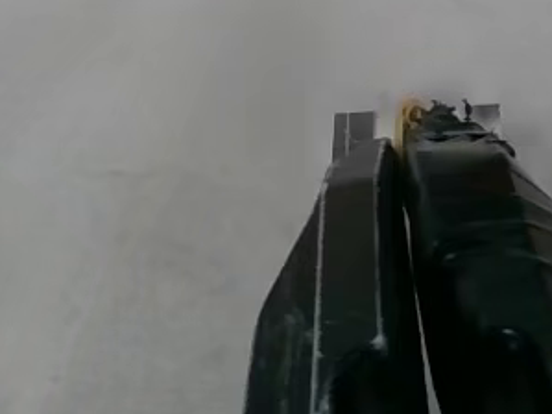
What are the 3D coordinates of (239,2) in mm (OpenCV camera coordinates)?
(-8, -44, 156)

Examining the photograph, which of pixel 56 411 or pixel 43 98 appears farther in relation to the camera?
pixel 43 98

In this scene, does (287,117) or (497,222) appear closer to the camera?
(497,222)

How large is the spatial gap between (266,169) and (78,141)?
0.131 ft

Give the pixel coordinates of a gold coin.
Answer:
(405,115)

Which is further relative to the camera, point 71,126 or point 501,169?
point 71,126

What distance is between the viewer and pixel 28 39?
0.164 meters

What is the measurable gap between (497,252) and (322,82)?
8.4 centimetres

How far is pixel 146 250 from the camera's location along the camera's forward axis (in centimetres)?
13.6

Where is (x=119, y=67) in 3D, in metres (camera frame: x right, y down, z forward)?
(-0.033, -0.030, 0.155)

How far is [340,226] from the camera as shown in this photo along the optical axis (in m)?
0.073

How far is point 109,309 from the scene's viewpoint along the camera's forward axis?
13.3cm

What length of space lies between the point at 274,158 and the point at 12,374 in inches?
2.30

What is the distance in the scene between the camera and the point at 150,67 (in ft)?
0.503

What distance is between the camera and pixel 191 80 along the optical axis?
0.150 meters

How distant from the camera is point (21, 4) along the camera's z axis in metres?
0.169

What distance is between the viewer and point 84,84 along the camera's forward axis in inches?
6.12

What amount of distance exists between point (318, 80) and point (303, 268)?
0.079m
